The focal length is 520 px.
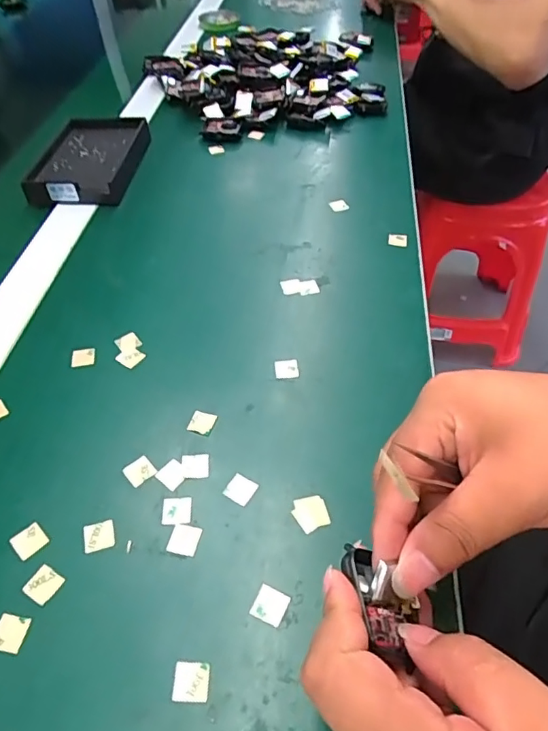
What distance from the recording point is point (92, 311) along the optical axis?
1.312 ft

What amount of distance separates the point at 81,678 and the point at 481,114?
3.222 feet

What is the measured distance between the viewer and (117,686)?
0.777 ft

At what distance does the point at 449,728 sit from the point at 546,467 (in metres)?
0.10

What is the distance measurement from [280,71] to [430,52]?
0.37m

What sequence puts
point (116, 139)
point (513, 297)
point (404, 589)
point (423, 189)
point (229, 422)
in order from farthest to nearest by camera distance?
1. point (513, 297)
2. point (423, 189)
3. point (116, 139)
4. point (229, 422)
5. point (404, 589)

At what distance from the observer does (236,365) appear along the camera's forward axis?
0.36 metres

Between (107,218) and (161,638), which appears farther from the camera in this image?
(107,218)

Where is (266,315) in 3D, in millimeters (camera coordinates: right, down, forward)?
(-5, -38, 394)

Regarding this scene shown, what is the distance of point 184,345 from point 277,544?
0.523 feet

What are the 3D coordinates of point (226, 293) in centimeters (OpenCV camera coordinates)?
(-3.7, -5.6, 40.6)

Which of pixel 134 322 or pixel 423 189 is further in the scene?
pixel 423 189

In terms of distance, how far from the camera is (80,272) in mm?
433

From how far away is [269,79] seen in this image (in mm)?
613

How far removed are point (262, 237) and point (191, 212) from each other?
8.0 cm

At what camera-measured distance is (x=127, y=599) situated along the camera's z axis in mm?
261

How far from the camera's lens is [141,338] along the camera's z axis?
379mm

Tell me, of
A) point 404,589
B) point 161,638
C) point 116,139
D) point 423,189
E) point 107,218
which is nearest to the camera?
point 404,589

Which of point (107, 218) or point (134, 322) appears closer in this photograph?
point (134, 322)

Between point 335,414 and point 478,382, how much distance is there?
4.77 inches

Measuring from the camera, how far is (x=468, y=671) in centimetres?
18.3

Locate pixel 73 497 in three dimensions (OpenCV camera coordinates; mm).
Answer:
(-114, 75, 297)

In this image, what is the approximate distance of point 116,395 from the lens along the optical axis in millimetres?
348
